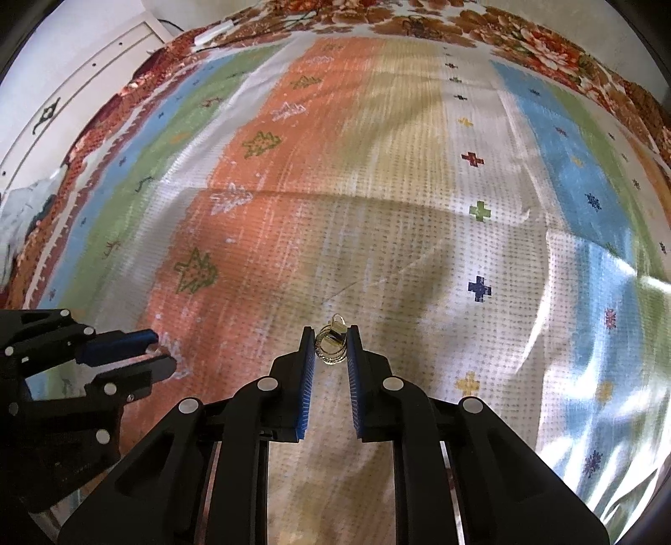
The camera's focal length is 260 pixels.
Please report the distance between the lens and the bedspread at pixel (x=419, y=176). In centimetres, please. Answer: around 17.4 centimeters
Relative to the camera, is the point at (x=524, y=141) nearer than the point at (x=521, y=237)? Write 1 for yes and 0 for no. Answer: 0
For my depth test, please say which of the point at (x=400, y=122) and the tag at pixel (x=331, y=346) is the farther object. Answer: the point at (x=400, y=122)
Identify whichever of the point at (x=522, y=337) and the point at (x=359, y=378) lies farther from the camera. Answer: the point at (x=522, y=337)
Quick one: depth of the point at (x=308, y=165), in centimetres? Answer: around 19.4 centimeters
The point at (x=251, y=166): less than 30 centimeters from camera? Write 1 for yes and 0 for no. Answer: 1
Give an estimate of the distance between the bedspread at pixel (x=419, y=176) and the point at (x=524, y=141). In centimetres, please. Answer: around 14.1 centimeters
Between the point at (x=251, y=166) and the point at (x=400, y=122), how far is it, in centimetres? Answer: around 14.1 centimeters
